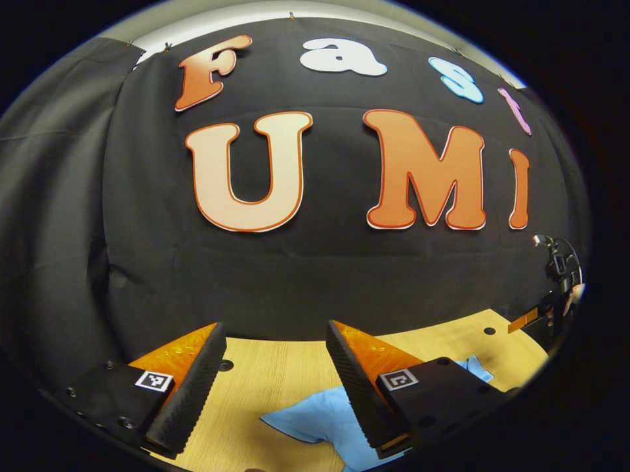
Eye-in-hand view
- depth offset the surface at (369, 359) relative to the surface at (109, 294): -10.4 in
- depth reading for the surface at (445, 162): 15.5 in
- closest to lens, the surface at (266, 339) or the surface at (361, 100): The surface at (361, 100)
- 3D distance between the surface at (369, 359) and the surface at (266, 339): 22.4 in
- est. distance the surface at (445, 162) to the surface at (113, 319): 39.6 in
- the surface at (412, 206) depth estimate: 17.0 in
